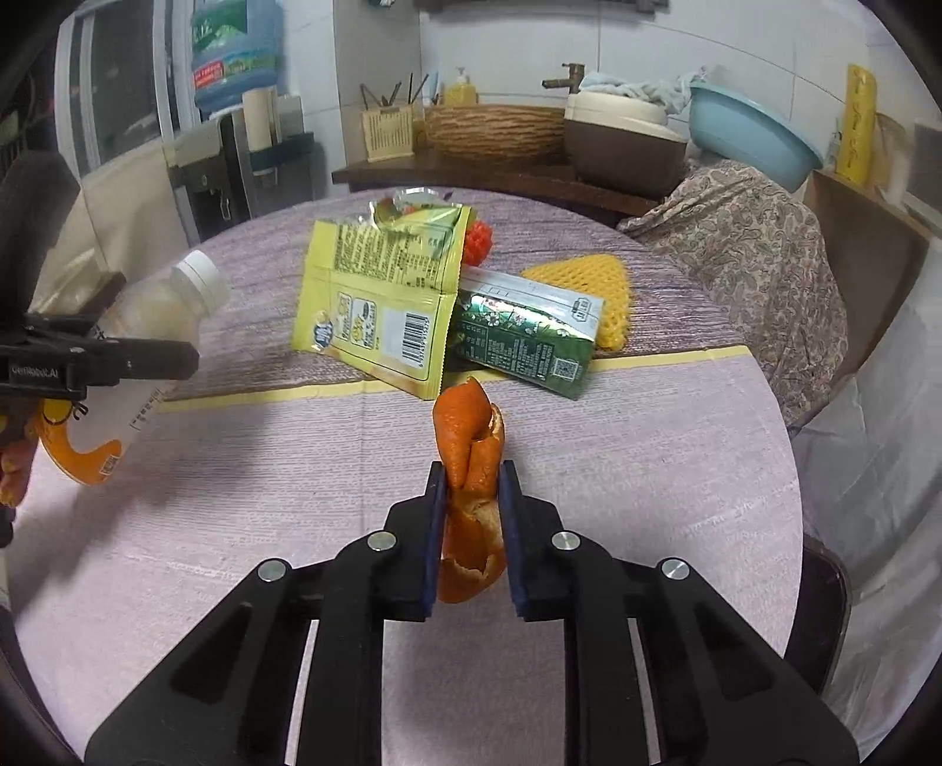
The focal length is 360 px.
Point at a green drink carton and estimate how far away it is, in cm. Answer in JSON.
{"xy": [524, 342], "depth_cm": 18.8}
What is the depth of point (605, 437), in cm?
18.6
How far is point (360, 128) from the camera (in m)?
0.803
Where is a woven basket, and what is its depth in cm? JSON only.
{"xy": [495, 130], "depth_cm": 61.7}
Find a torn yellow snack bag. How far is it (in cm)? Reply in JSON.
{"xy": [377, 307], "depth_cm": 20.1}
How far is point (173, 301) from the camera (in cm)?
14.4
